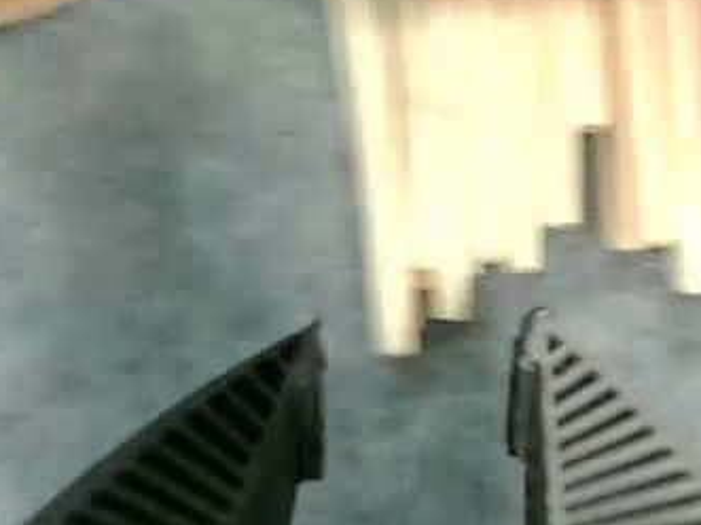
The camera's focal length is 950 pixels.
the pale wooden chopsticks located at 638,185 camera depth: 14.1 centimeters.
larger camera distance the surface at 263,513 or the surface at 608,111: The surface at 608,111.
range to the surface at 41,500: 18.7 centimeters.
the surface at 229,242 depth estimate: 17.5 centimeters.
how much farther the surface at 24,166 is than the surface at 140,496: 10.2 centimeters.
distance between the pale wooden chopsticks located at 638,185 and the surface at 140,496: 8.4 centimeters.
camera-to-surface at 577,297 distance: 14.5 centimeters.
